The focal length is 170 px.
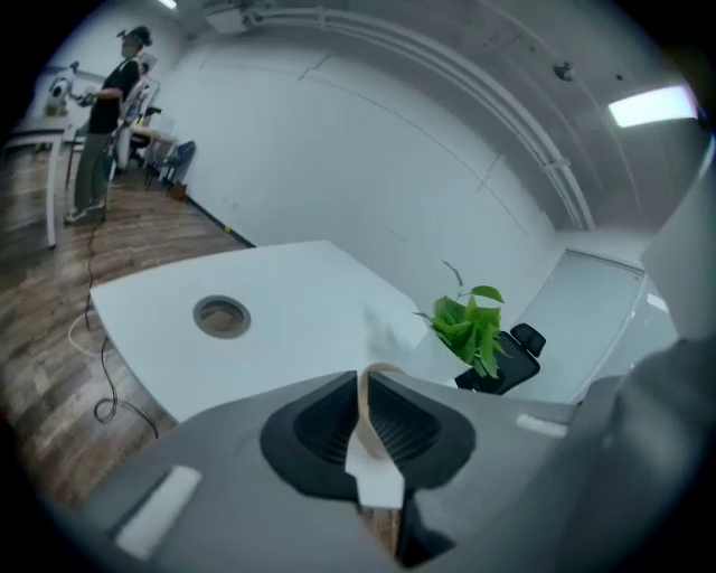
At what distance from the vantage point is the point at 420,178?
4.661 ft

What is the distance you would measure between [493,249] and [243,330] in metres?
2.211

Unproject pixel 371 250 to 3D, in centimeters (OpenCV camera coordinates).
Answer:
(12.3, -38.5, 169.1)

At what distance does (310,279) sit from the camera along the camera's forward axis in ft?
1.269

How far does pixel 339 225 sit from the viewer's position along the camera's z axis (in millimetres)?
1631

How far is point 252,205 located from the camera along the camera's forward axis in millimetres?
1606

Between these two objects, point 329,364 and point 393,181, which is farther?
point 393,181

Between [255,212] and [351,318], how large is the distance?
1950 millimetres

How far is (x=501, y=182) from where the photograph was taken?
1334mm

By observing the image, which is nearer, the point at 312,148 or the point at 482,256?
the point at 312,148

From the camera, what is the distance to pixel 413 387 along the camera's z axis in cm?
8.0

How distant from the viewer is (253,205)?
160.7cm

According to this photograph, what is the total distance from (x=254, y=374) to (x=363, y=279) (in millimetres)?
554

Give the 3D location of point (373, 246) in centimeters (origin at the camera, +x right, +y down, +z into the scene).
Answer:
(13.4, -41.8, 167.9)

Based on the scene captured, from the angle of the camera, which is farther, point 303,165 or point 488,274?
point 488,274

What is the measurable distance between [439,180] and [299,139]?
147.8 cm

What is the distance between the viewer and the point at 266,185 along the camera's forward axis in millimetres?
1525
